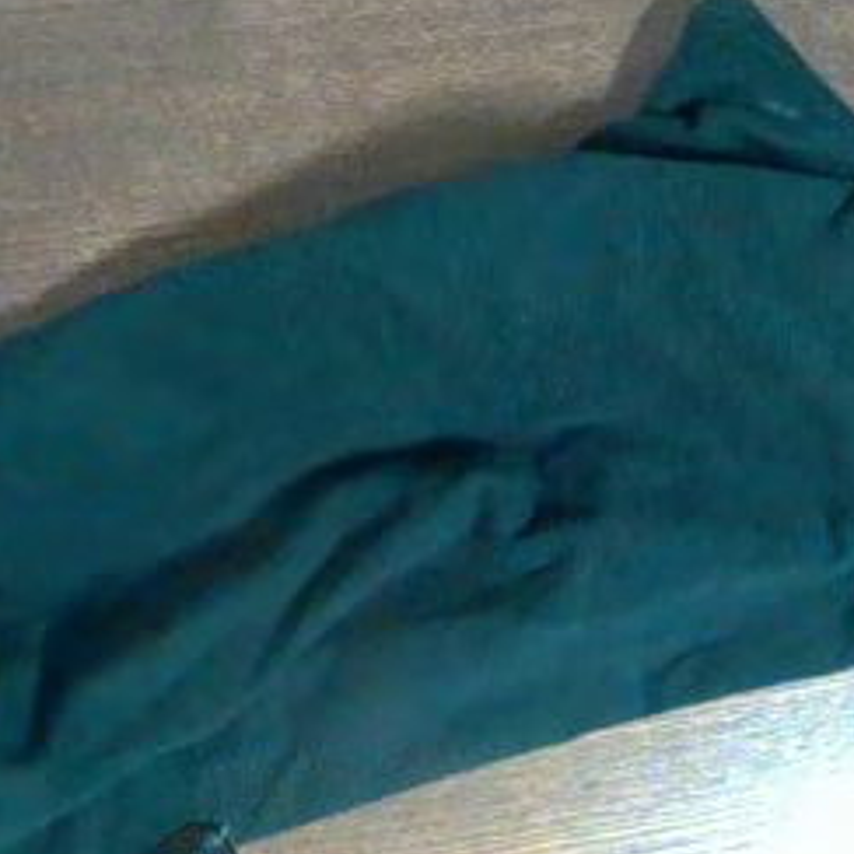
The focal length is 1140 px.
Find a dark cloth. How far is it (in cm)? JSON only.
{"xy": [586, 442], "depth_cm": 28.5}
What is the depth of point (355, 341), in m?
0.28
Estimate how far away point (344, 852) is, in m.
0.29
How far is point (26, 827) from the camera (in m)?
0.25
